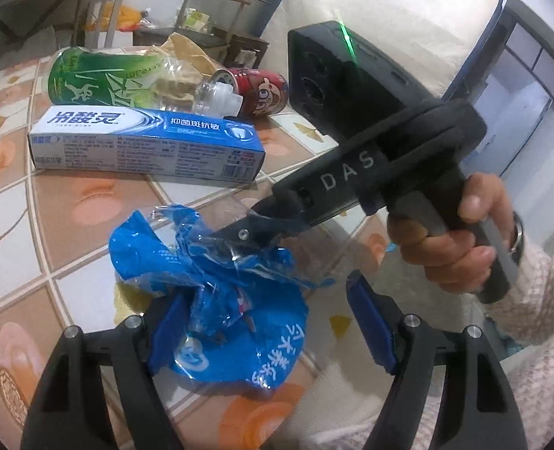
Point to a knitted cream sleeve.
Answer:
[543, 315]

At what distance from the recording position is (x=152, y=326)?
0.073 metres

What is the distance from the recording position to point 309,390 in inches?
4.64

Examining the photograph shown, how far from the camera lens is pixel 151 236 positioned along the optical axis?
0.105 meters

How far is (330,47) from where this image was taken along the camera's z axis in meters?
0.092

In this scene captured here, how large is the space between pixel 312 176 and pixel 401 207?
0.060 m

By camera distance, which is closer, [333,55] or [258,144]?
[333,55]

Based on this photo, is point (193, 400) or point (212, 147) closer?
point (193, 400)

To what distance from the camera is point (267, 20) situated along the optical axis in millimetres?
1438

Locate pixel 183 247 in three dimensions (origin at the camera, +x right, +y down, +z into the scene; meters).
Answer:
(-0.043, 0.011, 0.105)

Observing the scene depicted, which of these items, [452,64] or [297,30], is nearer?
[297,30]

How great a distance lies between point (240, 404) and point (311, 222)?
101mm

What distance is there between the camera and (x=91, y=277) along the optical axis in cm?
10.1

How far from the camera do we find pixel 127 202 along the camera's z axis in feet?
0.463

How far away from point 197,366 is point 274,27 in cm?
214.9

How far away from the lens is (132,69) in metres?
0.151

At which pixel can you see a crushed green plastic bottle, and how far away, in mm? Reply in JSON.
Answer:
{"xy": [120, 79], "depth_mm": 151}

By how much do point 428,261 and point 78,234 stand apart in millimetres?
209

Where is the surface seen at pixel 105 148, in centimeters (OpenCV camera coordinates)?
(-12.3, -5.4, 13.1)
